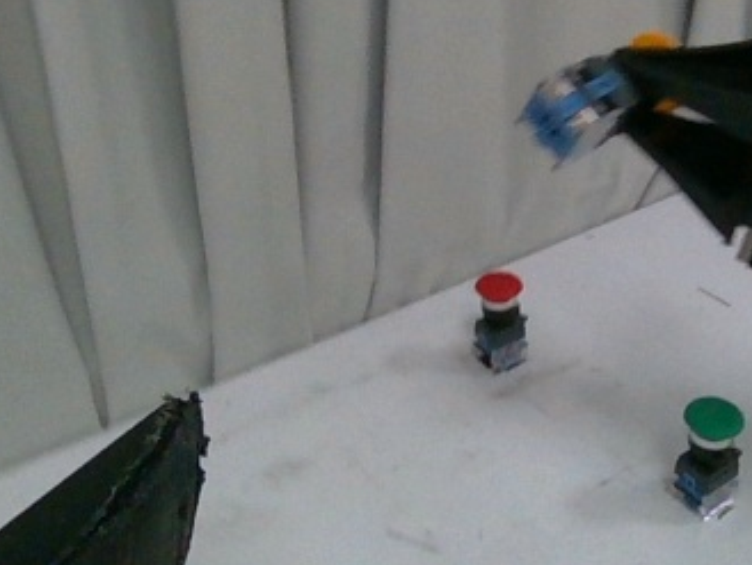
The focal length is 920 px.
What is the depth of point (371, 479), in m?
0.64
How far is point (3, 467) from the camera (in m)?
0.65
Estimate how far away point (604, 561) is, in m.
0.57
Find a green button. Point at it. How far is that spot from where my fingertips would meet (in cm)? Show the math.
Where the fingertips would meet: at (563, 406), depth ≈ 10.2 cm
Green button: at (714, 419), depth ≈ 57.9 cm
Ahead = object depth − fingertip depth = 57.9 − 10.2 = 47.7 cm
Right of the fingertips ≈ 13.8 cm
Down from the fingertips ≈ 10.9 cm
Total distance = √(ahead² + right² + down²) = √(47.7² + 13.8² + 10.9²) = 50.8 cm
